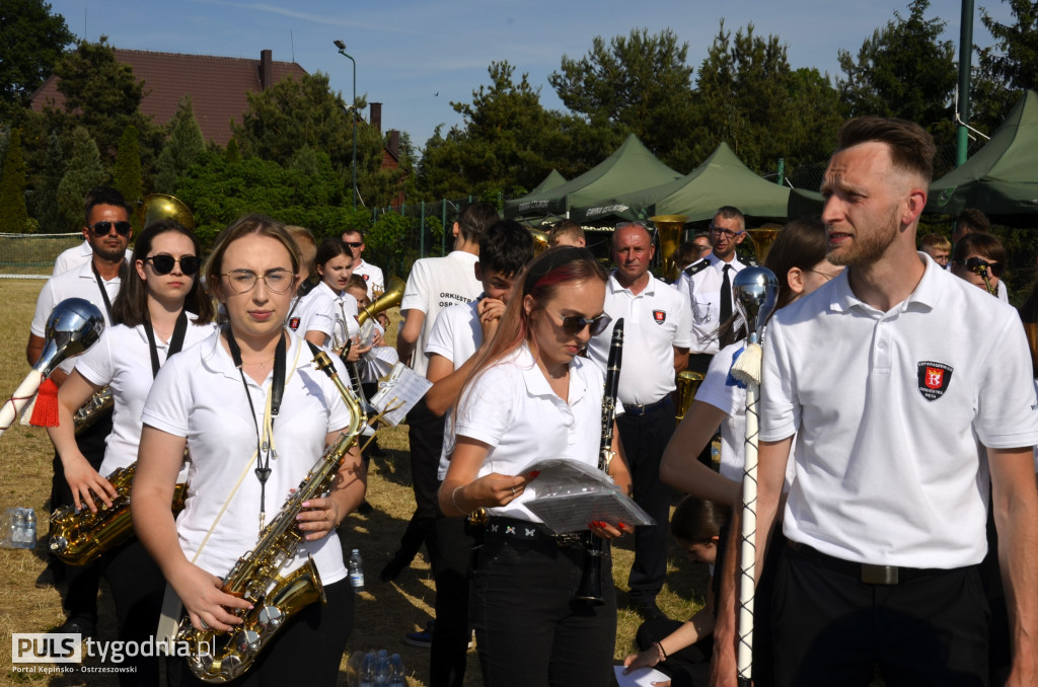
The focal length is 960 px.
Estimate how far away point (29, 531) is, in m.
6.03
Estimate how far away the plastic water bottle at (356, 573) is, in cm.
648.4
